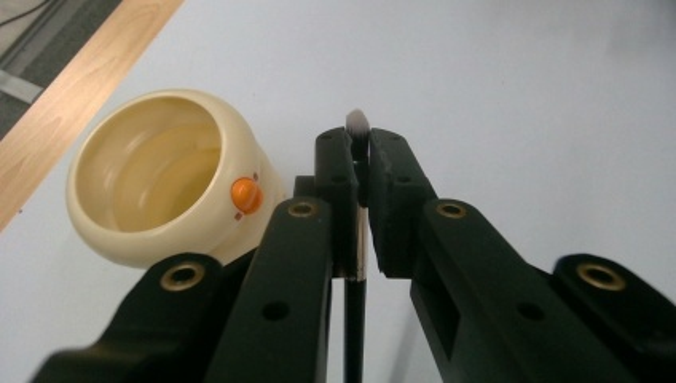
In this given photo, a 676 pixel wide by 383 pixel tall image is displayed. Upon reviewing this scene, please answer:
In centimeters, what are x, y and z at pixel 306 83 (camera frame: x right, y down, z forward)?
(-2.8, -9.6, 30.7)

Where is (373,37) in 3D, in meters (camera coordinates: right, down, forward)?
(0.033, -0.143, 0.319)

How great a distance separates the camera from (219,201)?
0.551ft

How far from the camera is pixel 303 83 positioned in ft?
1.01

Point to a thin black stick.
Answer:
[354, 318]

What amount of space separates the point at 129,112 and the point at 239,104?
0.12 m

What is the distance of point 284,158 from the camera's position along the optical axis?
0.28 metres

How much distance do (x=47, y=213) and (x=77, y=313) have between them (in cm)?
9.5

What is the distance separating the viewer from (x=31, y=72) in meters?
1.30

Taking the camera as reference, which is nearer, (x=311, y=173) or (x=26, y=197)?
(x=311, y=173)

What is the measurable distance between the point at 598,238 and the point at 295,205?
243mm

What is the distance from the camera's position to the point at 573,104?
0.899 feet

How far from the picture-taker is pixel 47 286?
259mm

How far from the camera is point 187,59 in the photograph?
336 millimetres

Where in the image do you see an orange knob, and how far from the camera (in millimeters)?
(246,195), 173 millimeters

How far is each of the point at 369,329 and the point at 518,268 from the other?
181 millimetres

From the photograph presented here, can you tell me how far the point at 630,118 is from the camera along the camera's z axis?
26.4cm

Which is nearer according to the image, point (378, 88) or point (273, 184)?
point (273, 184)

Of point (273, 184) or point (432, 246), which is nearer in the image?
point (432, 246)
